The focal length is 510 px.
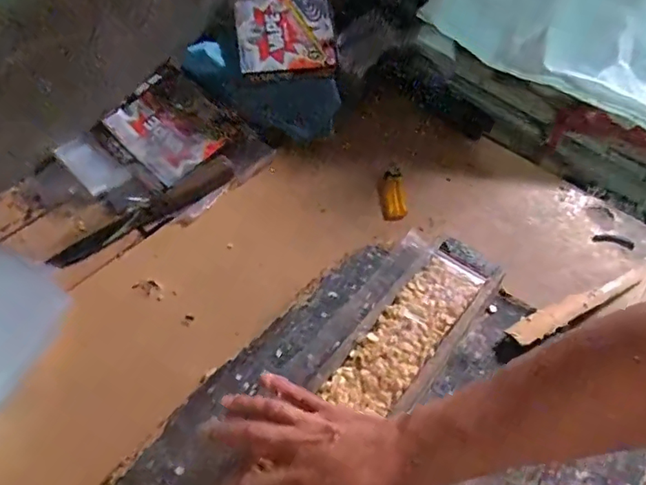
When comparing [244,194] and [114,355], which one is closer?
[114,355]

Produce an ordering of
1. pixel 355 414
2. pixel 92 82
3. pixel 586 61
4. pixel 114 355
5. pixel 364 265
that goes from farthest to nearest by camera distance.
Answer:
1. pixel 586 61
2. pixel 92 82
3. pixel 364 265
4. pixel 114 355
5. pixel 355 414

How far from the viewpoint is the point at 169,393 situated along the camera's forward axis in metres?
0.521

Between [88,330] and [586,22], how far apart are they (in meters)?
0.894

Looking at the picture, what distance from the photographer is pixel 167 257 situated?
0.633 meters

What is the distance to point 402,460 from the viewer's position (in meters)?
0.366

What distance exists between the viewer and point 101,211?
25.62 inches

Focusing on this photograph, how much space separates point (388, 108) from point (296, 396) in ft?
1.588

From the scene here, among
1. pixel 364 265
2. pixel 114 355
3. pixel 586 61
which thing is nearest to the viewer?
pixel 114 355

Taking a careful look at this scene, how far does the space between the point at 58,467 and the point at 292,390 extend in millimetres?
226

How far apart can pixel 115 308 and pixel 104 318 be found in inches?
0.69

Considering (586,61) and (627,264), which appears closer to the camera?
(627,264)

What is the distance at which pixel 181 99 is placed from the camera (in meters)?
0.739

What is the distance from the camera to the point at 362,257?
625 mm

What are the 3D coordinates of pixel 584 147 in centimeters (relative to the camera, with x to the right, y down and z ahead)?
(39.7, -14.4, 78.0)

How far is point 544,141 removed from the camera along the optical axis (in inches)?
31.03

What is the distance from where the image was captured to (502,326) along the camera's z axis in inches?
22.64

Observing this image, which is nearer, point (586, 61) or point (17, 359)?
point (17, 359)

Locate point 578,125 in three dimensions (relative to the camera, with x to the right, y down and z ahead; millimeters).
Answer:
(386, -176, 777)

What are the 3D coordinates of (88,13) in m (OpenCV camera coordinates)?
(-0.310, -0.301, 0.678)

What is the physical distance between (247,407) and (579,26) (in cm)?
83.5

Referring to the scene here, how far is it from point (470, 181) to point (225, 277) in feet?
1.239

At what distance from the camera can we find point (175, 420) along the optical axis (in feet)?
1.634
